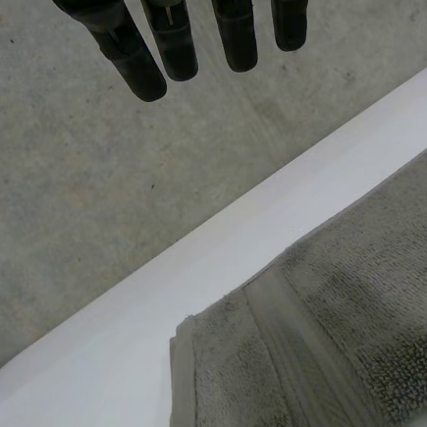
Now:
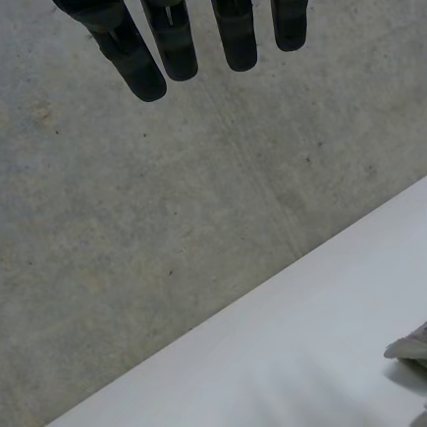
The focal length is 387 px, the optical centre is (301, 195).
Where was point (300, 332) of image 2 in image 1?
[283, 224]
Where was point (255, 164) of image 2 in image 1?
[229, 73]
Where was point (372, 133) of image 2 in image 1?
[349, 37]
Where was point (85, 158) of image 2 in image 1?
[48, 69]
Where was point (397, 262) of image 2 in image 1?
[374, 156]
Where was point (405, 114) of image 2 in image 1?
[383, 17]
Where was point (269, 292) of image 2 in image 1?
[252, 199]
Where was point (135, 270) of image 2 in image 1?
[116, 185]
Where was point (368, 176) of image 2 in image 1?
[346, 83]
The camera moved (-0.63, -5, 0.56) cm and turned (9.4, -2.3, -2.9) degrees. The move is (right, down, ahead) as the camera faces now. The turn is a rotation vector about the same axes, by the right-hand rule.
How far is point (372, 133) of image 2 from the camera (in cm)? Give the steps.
Match in image 1: (349, 37)
Lens distortion: small
With the camera's turn undone = (349, 37) rotated by (-9.4, 2.3, 2.9) degrees = (368, 109)
Disparity in y = 109 - 133 = -24 px
Pixels from centre = 109 - 195 = -86 px
Depth = (focal length × move down - pixels from centre × move ahead) / disparity = (387 × (-5) - (-86) × 0.56) / (-24) = (-1935 - (-48.16)) / (-24) = -1886.84 / (-24) = 78.6 cm
